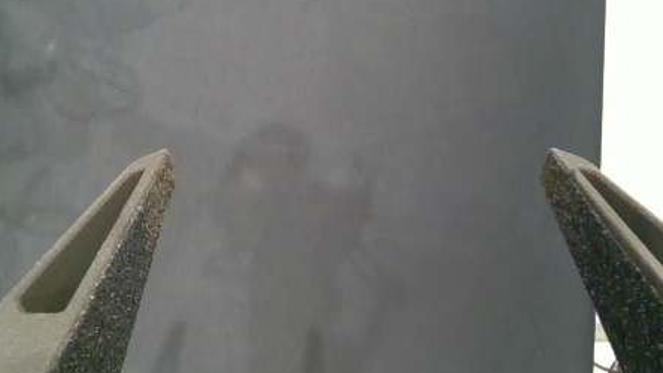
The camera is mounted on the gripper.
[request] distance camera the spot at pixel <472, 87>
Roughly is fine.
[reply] 49 cm from the camera.
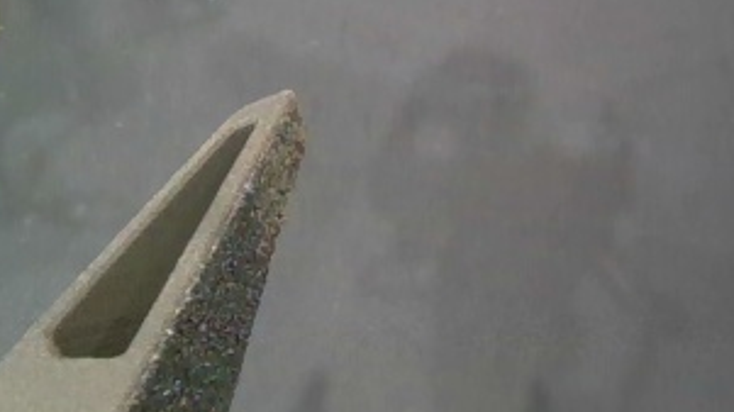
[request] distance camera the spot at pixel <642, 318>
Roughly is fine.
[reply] 38 cm from the camera.
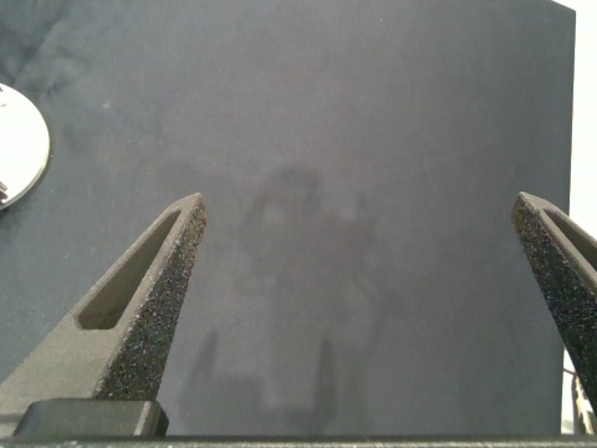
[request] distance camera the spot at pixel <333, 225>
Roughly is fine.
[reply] 41 cm from the camera.
